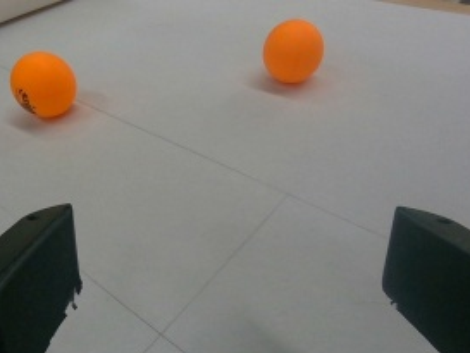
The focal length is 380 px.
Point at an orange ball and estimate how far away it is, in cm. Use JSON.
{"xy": [42, 81], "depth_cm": 22.4}
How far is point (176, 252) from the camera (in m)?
0.16
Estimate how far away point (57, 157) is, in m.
0.22
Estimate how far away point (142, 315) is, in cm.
14.3
